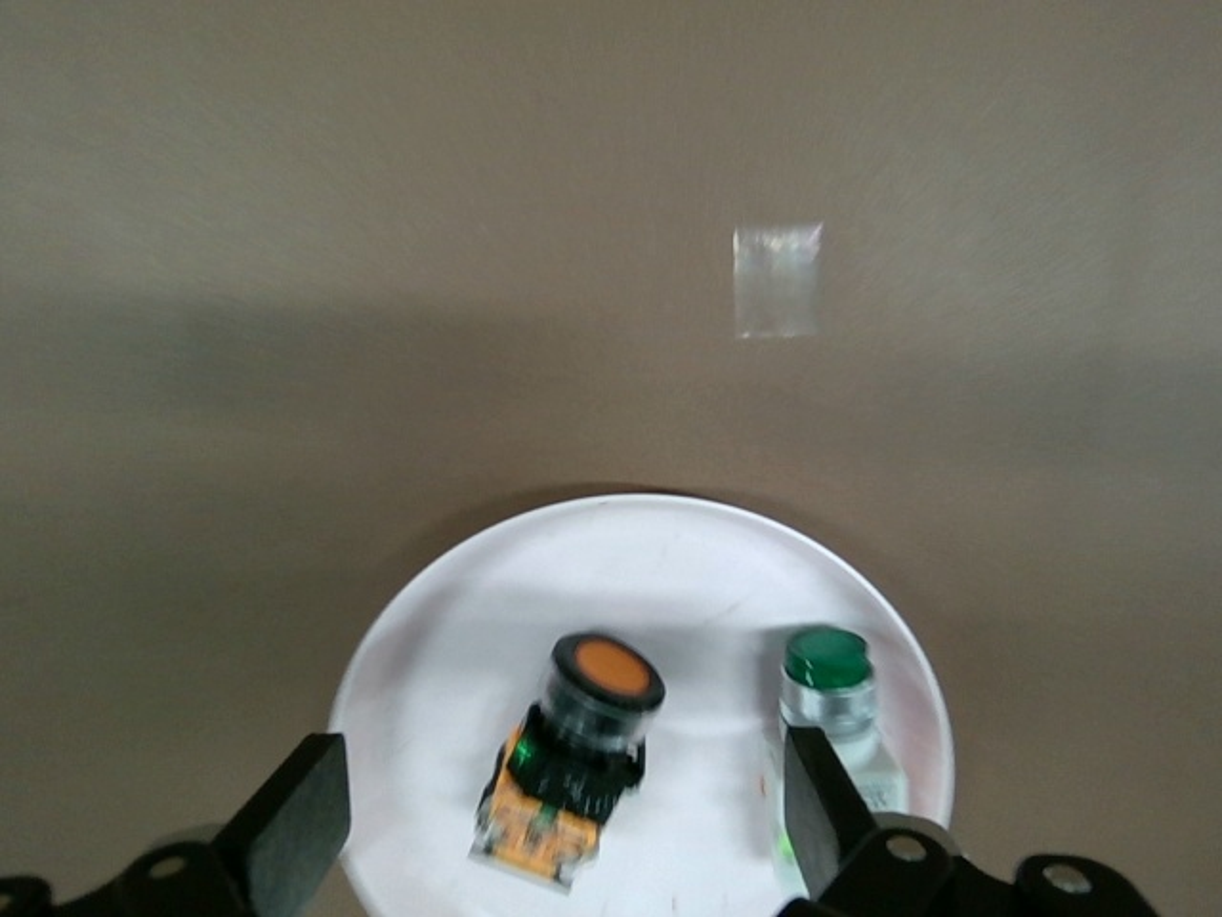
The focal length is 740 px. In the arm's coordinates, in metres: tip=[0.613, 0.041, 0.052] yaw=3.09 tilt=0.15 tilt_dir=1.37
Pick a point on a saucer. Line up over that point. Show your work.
Saucer: pixel (631, 572)
Going straight down, the gripper lands at: (580, 671)
Error right in the image: about 0.014 m
Error up in the image: about 0.019 m
Image right, in the arm's axes = (cos(yaw), sin(yaw)) = (cos(3.09), sin(3.09)) = (-0.999, 0.052)
Image up, in the arm's axes = (-sin(yaw), cos(yaw)) = (-0.052, -0.999)
Move = error right * image right + error up * image up = 0.014 * (-0.999, 0.052) + 0.019 * (-0.052, -0.999) = (-0.015, -0.018) m
Target = tip + move = (0.613, 0.041) + (-0.015, -0.018) = (0.598, 0.023) m
Length of the move = sqrt((-0.015)^2 + (-0.018)^2) = 0.023 m
Lined up already (within 0.02 m)? 0.023 >= 0.02, so no
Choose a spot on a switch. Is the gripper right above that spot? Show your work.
Switch: pixel (583, 736)
Going straight down, the gripper lands at: (580, 671)
Error right in the image: about 0.001 m
Error up in the image: about -0.017 m
Image right, in the arm's axes = (cos(yaw), sin(yaw)) = (cos(3.09), sin(3.09)) = (-0.999, 0.052)
Image up, in the arm's axes = (-sin(yaw), cos(yaw)) = (-0.052, -0.999)
Move = error right * image right + error up * image up = 0.001 * (-0.999, 0.052) + (-0.017) * (-0.052, -0.999) = (0.000, 0.017) m
Target = tip + move = (0.613, 0.041) + (0.000, 0.017) = (0.613, 0.058) m
Length of the move = sqrt(0.000^2 + 0.017^2) = 0.017 m
Lined up (within 0.02 m)? 0.017 < 0.02, so yes
